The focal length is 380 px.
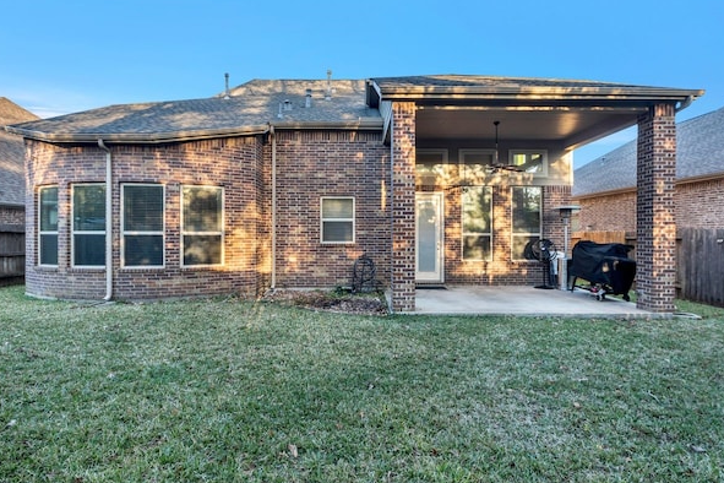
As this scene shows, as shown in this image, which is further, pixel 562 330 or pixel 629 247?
pixel 629 247

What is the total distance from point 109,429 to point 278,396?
1218 millimetres

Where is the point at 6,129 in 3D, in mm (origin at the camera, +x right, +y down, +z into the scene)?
(-7110, -2245, 7486)

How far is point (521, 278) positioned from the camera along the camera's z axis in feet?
31.6

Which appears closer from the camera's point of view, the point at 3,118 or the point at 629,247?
the point at 629,247

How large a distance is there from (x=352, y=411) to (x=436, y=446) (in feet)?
2.44

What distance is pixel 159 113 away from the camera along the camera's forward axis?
30.5 ft

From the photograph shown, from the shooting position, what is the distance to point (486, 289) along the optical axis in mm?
8854

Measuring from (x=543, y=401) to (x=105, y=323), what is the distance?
5.87 m

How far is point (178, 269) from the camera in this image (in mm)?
7471

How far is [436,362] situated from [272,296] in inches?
187

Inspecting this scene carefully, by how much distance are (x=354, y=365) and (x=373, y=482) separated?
71.2 inches

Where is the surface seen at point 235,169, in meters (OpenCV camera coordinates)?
(-2.63, -1.50, 7.85)

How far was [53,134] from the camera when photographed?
7018 mm

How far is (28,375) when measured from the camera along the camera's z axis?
143 inches

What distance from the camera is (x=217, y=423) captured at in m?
2.77

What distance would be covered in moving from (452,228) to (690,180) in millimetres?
7037

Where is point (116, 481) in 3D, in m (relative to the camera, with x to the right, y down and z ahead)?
(-1.40, 1.36, 2.15)

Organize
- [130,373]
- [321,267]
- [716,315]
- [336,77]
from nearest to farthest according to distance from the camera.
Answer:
[130,373] < [716,315] < [321,267] < [336,77]

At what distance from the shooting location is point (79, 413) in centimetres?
291

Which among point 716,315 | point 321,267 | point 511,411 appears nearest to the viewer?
point 511,411

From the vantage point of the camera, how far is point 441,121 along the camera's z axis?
7888mm

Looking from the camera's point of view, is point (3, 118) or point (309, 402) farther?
point (3, 118)
